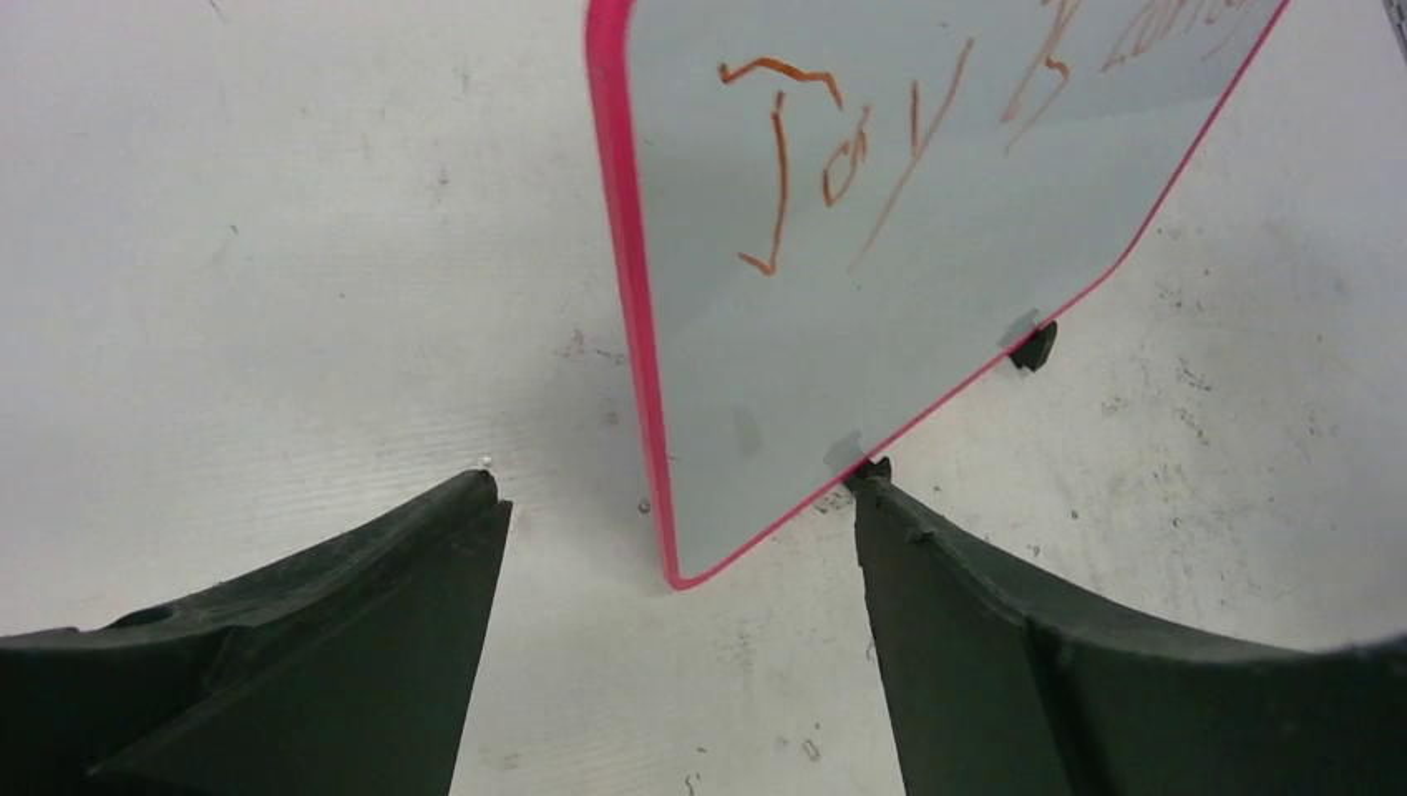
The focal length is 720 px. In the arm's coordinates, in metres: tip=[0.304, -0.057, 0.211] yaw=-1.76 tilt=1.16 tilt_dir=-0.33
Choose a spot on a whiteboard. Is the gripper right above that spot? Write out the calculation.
Whiteboard: pixel (891, 165)
Where the gripper would land: (562, 545)
Gap right in the picture ≈ 0.064 m
Gap up in the picture ≈ 0.096 m
Picture right, in the arm's axes = (cos(yaw), sin(yaw)) = (cos(-1.76), sin(-1.76)) = (-0.188, -0.982)
Picture up, in the arm's axes = (-sin(yaw), cos(yaw)) = (0.982, -0.188)
Move = gap right × picture right + gap up × picture up = 0.064 × (-0.188, -0.982) + 0.096 × (0.982, -0.188) = (0.082, -0.081) m
New position = tip + move = (0.304, -0.057) + (0.082, -0.081) = (0.386, -0.138) m
Length of the move = √(0.082² + (-0.081)²) = 0.115 m
Lined up (within 0.02 m)? 0.115 ≥ 0.02, so no
